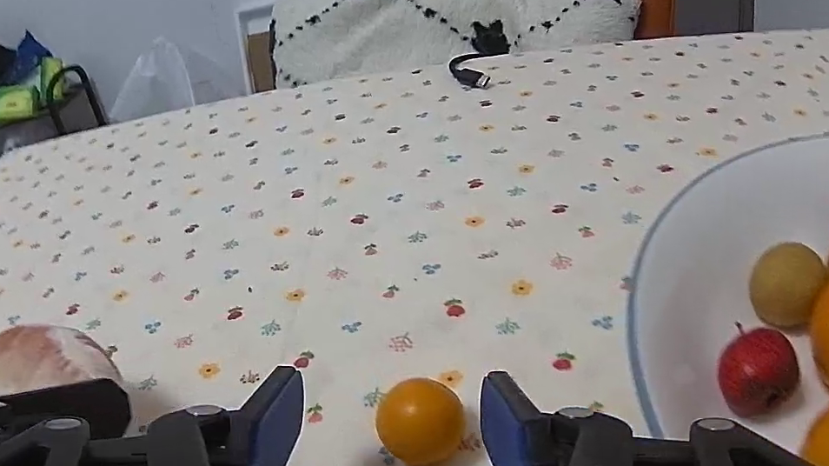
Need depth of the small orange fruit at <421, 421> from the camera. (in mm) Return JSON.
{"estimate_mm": 174}
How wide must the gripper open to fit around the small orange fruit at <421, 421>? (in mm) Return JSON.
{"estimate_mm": 27}
